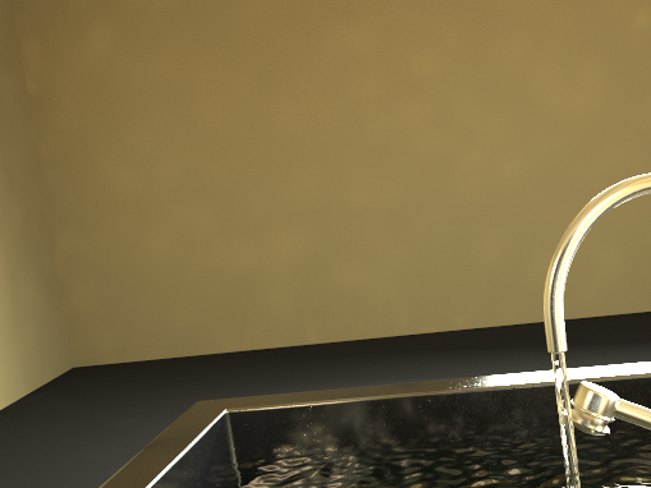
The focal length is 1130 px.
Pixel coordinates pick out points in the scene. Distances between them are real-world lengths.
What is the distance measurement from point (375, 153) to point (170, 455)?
14.9 feet

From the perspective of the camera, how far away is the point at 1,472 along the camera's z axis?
4.89 m

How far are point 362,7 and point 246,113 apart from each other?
0.91 meters

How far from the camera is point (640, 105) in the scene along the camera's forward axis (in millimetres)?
6140

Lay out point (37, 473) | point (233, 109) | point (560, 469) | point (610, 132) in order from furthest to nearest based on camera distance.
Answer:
point (233, 109), point (610, 132), point (37, 473), point (560, 469)

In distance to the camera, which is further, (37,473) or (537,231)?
(537,231)

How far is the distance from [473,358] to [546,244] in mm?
950

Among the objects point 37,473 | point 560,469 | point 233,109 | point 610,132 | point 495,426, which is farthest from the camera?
point 233,109

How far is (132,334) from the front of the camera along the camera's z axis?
692 cm

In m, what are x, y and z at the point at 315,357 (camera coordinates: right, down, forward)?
(-0.06, 0.63, 6.34)

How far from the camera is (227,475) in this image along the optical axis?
2267 millimetres

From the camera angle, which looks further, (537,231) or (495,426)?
(537,231)

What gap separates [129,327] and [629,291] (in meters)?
2.96

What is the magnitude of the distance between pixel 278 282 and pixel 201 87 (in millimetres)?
1231

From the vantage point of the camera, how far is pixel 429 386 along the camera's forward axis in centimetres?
228

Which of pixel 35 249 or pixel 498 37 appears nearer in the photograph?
pixel 498 37

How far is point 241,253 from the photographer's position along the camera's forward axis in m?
6.71

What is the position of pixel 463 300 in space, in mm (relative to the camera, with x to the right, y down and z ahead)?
(788, 325, 6483)

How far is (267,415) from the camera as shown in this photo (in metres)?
2.31

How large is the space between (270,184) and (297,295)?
673 millimetres

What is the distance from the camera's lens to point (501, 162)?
6.33 metres

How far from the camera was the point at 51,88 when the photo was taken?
22.3 feet

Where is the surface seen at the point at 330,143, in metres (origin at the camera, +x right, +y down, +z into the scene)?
(0.03, -0.58, 6.51)
